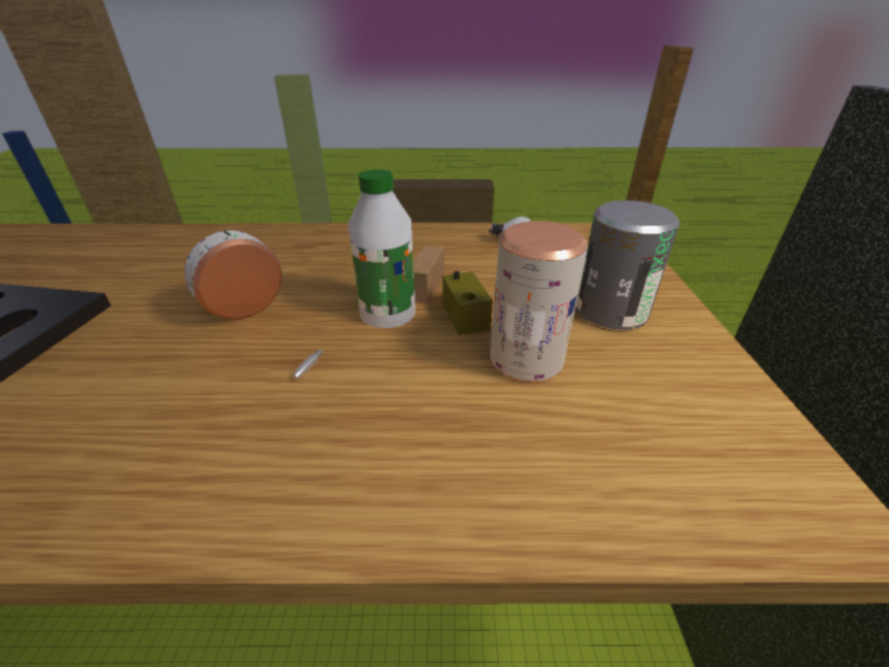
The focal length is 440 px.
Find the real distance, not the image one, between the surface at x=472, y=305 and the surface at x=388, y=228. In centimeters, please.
10.5
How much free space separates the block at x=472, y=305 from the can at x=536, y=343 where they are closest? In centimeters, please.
2.3
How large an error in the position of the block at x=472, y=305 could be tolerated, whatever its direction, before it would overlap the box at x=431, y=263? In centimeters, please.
1.5
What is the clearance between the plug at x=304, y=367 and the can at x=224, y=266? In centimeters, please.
10.1
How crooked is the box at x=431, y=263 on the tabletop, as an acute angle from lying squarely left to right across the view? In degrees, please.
74
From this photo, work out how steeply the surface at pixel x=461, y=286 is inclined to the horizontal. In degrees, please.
3
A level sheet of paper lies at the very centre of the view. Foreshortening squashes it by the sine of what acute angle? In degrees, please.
36
